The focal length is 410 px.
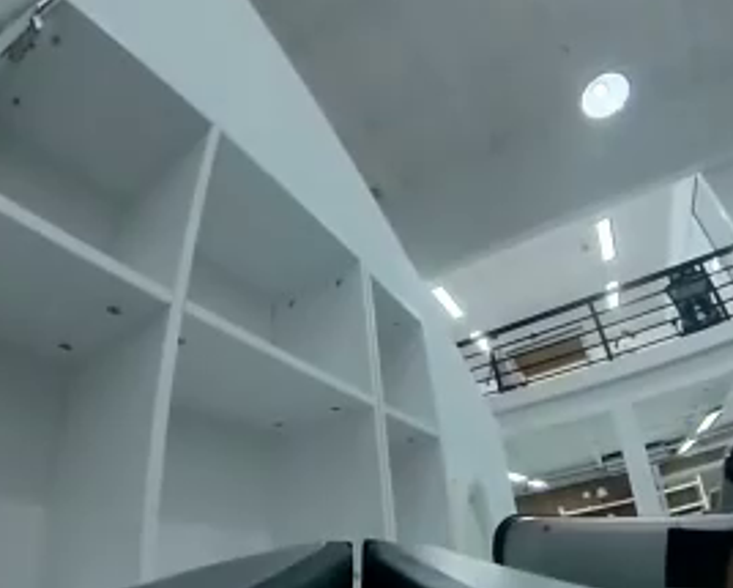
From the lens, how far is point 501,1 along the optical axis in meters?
3.467

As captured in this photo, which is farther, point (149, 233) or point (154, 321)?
point (149, 233)

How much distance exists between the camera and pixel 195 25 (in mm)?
1204

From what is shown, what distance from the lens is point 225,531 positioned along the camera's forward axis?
23.08 inches

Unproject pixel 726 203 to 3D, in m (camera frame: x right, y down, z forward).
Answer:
(4.515, -1.252, 4.307)

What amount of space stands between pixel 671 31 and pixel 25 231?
213.85 inches

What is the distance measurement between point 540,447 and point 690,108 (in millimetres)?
4590

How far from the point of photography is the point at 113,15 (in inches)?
32.97

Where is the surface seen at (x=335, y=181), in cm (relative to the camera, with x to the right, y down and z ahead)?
(-13.3, -48.5, 176.8)

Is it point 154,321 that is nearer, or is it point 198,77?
point 154,321

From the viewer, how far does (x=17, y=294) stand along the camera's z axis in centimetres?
34.1

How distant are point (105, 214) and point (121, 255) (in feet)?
0.404

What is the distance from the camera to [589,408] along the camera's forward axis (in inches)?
154.63

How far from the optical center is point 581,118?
14.298 ft

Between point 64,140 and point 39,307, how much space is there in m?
0.325

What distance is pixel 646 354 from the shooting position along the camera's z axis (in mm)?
3860

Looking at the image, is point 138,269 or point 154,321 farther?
point 138,269

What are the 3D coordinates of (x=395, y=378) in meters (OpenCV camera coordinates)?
(0.074, 0.215, 1.032)

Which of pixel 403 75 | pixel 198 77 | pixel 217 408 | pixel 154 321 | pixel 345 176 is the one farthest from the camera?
pixel 403 75

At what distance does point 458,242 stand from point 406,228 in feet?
2.608

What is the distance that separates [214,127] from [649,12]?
16.074 feet

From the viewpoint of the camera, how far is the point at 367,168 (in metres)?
5.015

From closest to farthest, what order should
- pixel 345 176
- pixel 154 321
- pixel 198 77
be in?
pixel 154 321 < pixel 198 77 < pixel 345 176
